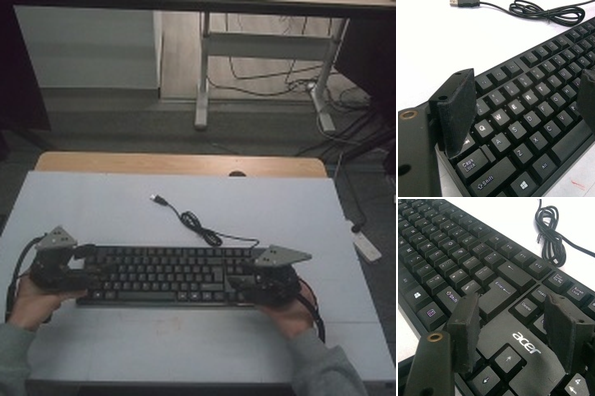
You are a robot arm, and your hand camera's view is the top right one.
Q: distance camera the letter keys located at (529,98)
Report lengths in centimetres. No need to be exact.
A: The letter keys located at (529,98) sits about 18 cm away.
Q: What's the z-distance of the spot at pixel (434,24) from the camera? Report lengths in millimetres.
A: 258 mm from the camera.
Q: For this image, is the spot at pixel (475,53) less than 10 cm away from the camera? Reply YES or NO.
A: NO
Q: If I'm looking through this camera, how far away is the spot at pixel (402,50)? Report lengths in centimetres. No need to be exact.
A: The spot at pixel (402,50) sits about 23 cm away.
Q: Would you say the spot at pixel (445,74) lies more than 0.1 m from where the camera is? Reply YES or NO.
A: YES
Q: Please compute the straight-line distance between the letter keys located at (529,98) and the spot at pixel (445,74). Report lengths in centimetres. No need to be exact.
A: Estimated: 10 cm.
